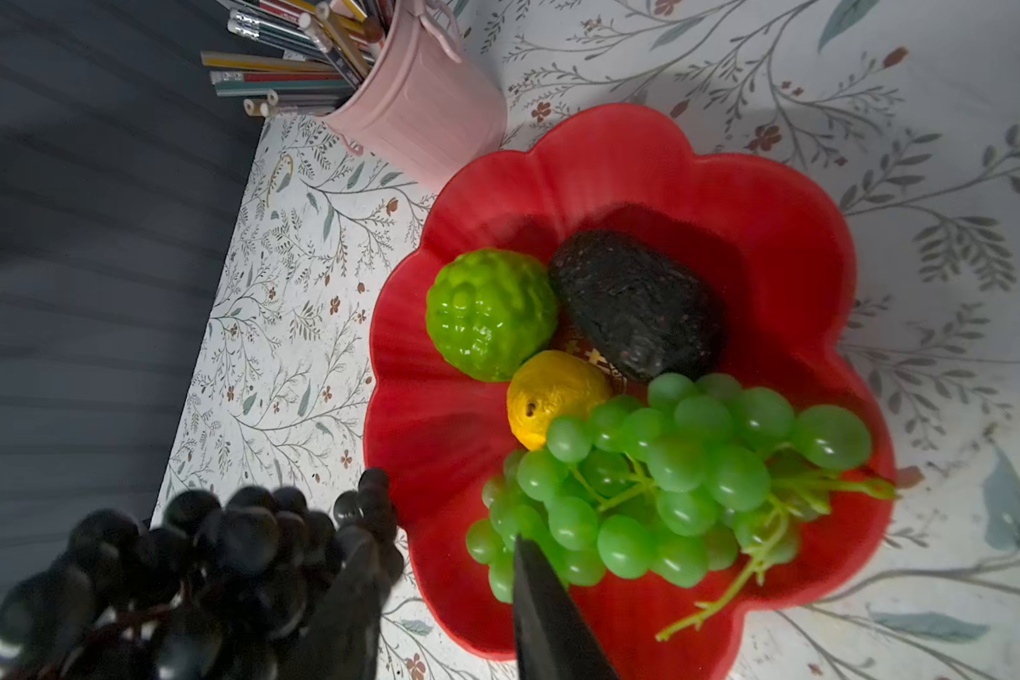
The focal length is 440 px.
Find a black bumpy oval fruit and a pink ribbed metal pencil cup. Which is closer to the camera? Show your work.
Black bumpy oval fruit: pixel (646, 311), depth ~ 17.9 cm
Pink ribbed metal pencil cup: pixel (425, 113), depth ~ 27.5 cm
Compare the depths: 17.9 < 27.5
Closer to the camera: black bumpy oval fruit
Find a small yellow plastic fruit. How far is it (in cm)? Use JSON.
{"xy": [559, 384], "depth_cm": 20.2}
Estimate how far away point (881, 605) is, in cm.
16.0
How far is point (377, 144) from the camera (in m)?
0.290
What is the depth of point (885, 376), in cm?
17.1
